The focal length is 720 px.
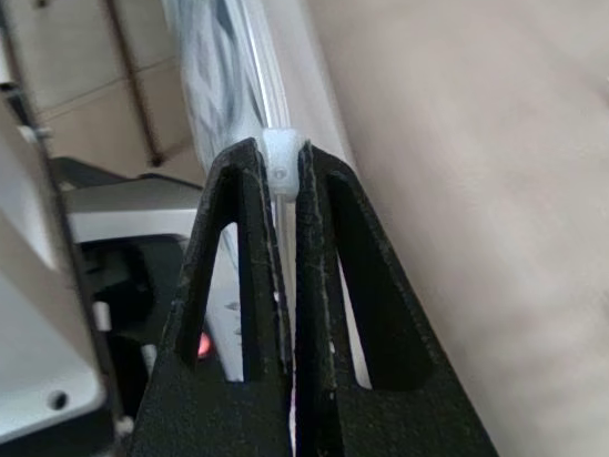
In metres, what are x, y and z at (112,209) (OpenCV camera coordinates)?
(-0.233, -0.024, 0.844)

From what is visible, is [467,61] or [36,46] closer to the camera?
[467,61]

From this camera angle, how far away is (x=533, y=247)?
267mm

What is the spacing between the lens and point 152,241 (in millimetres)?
844

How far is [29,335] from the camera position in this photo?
342 mm

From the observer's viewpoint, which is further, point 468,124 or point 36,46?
point 36,46

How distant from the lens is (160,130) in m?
1.185

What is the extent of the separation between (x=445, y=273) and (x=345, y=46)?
0.104 meters

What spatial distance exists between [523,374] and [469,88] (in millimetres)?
111

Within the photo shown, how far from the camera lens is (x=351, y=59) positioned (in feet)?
0.989

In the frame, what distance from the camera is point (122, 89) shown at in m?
1.217

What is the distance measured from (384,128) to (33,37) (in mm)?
1163

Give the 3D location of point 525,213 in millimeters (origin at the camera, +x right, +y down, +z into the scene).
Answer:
(79, -6, 271)

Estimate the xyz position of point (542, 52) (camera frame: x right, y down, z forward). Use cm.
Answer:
(9.4, -7.1, 29.4)

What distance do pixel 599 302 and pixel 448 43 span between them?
0.379 ft

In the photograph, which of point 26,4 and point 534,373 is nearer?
point 534,373

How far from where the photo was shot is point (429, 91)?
11.45 inches

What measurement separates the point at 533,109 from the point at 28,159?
1.008ft

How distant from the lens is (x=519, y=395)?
0.259m

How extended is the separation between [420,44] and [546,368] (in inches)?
5.30

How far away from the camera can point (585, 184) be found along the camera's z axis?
0.899ft
